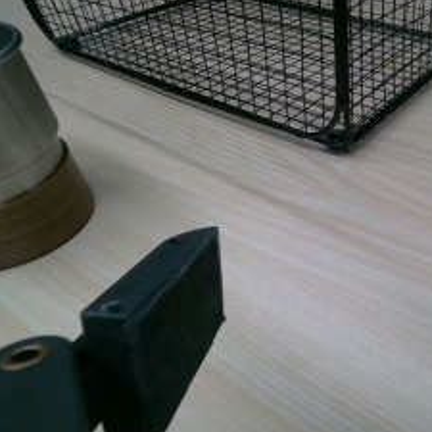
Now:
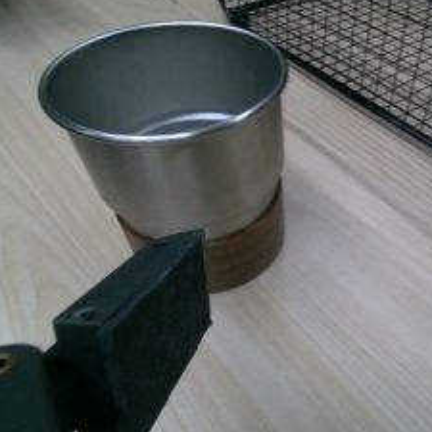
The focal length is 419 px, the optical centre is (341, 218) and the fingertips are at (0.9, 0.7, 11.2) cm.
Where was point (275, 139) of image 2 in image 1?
[27, 99]
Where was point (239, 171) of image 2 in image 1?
out of view
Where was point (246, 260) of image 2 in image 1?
[38, 227]
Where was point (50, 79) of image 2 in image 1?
out of view
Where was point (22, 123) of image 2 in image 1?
out of view
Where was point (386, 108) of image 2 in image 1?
[200, 92]
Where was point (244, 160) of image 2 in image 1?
out of view
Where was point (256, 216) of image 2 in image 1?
[38, 179]
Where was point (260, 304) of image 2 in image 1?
[63, 266]
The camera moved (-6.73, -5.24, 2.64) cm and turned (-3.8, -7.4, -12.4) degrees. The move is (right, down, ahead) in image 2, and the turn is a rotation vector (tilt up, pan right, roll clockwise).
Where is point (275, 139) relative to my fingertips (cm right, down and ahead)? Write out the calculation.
In image 1: (27, 99)
Lens distortion: small
With the camera's turn undone = (27, 99) rotated by (3.8, 7.4, 12.4) degrees = (130, 23)
Disparity in x = 130 - 275 = -145 px
Pixels from centre = 130 - 341 = -211 px
Depth = (focal length * move right - pixels from centre * move ahead) / disparity = (419 * (-6.73) - (-211) * 2.64) / (-145) = (-2819.87 - (-557.04)) / (-145) = -2262.83 / (-145) = 15.6 cm
Right of the camera = (x - centre x) * depth / focal length = (275 - 341) * 15.6 / 419 = -2.5 cm
Down from the camera = (y - centre y) * depth / focal length = (139 - 218) * 15.6 / 419 = -2.9 cm
Offset = (right, down, depth) - fingertips = (-2.5, -2.9, 15.6) - (0.9, 0.7, 11.2) = (-3.4, -3.6, 4.4) cm
Between the fingers? no
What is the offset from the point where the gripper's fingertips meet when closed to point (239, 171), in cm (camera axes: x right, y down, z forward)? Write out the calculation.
In image 1: out of view, so can't triangulate
Depth ≈ 13.8 cm
Right of the camera = (x - centre x) * depth / focal length = (239 - 341) * 13.8 / 419 = -3.4 cm
Down from the camera = (y - centre y) * depth / focal length = (171 - 218) * 13.8 / 419 = -1.5 cm
Offset = (right, down, depth) - fingertips = (-3.4, -1.5, 13.8) - (0.9, 0.7, 11.2) = (-4.3, -2.2, 2.6) cm
Between the fingers? no
